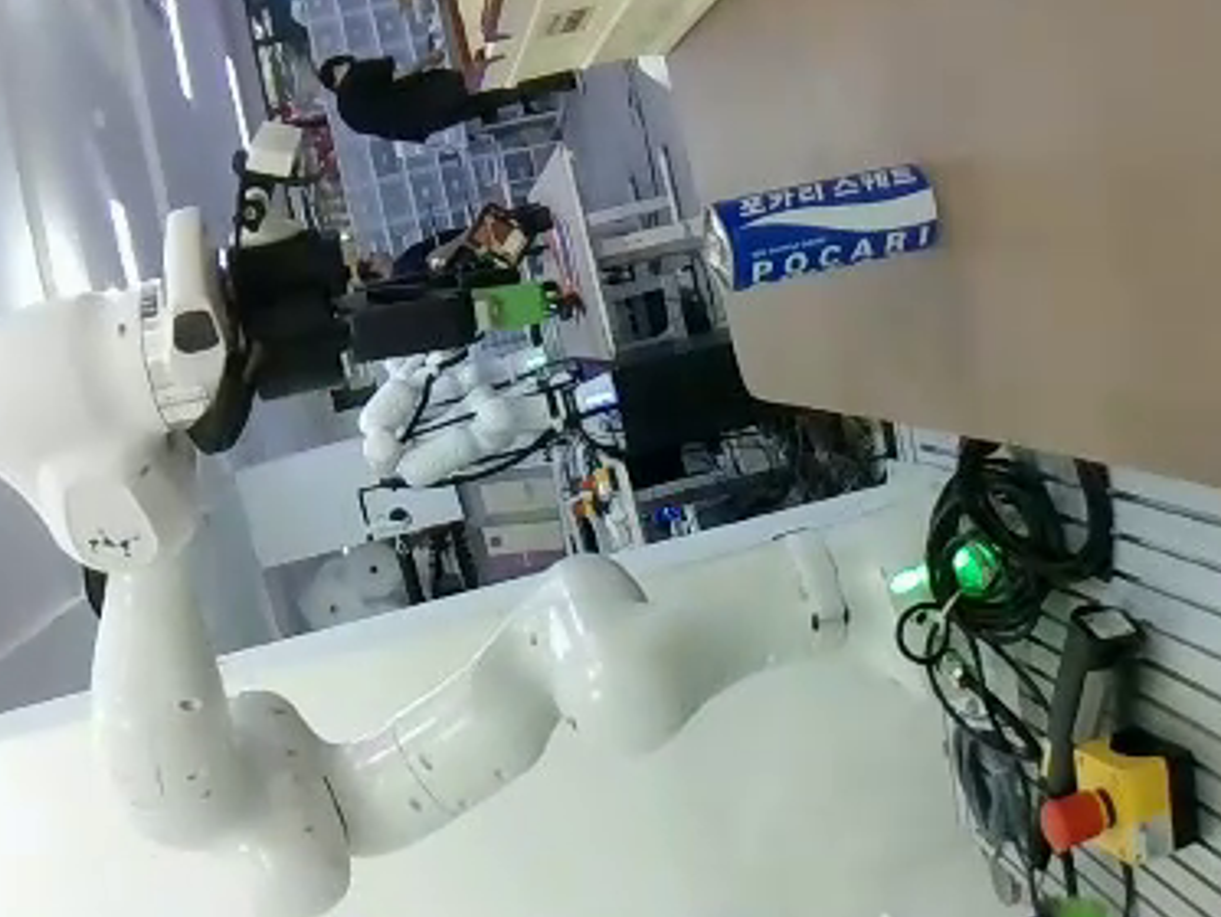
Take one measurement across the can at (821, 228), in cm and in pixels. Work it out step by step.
True size ≈ 5.0 cm
Endpoints: (811, 181), (829, 267)
Apparent size = sqrt((829 - 811)^2 + (267 - 181)^2) = 88 px
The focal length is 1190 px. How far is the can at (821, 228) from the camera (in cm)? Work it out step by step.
Depth = focal length * true size / apparent size = 1190 * 5.0 / 88 = 67.6 cm
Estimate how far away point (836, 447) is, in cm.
352.6
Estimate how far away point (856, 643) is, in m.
1.059
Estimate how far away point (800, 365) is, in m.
1.058
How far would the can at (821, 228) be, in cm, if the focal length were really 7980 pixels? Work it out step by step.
Depth = focal length * true size / apparent size = 7980 * 5.0 / 88 = 453.4 cm
